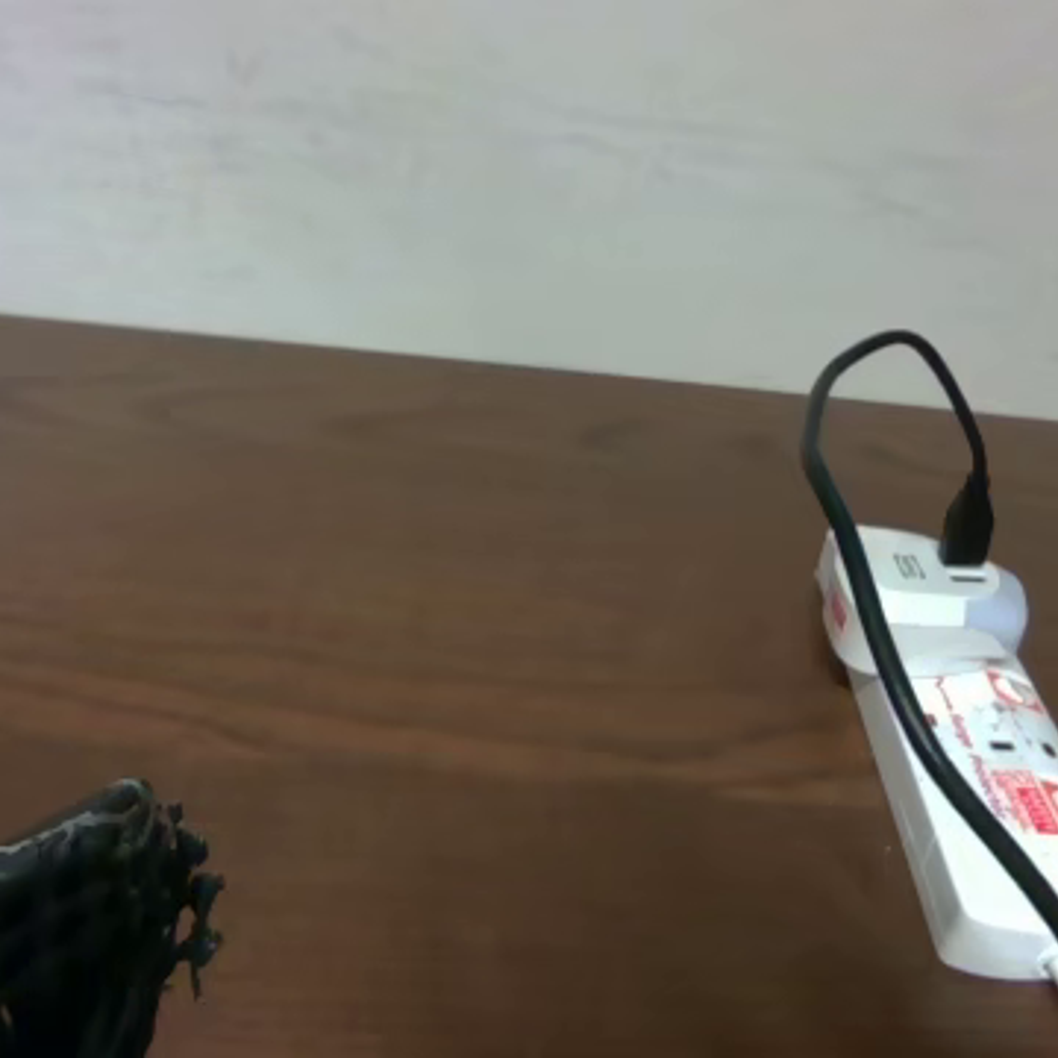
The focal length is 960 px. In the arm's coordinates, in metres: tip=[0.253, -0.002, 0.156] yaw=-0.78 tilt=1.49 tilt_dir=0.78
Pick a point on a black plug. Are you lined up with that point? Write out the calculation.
Black plug: pixel (971, 512)
Going straight down, the gripper lands: below the picture
Offset right in the picture ≈ 0.128 m
Offset up in the picture ≈ 0.239 m
Picture right, in the arm's axes = (cos(yaw), sin(yaw)) = (cos(-0.78), sin(-0.78)) = (0.711, -0.703)
Picture up, in the arm's axes = (-sin(yaw), cos(yaw)) = (0.703, 0.711)
Move = offset right * picture right + offset up * picture up = 0.128 * (0.711, -0.703) + 0.239 * (0.703, 0.711) = (0.259, 0.080) m
New position = tip + move = (0.253, -0.002) + (0.259, 0.080) = (0.512, 0.078) m
Length of the move = sqrt(0.259^2 + 0.080^2) = 0.271 m
Lined up (within 0.02 m)? 0.271 >= 0.02, so no
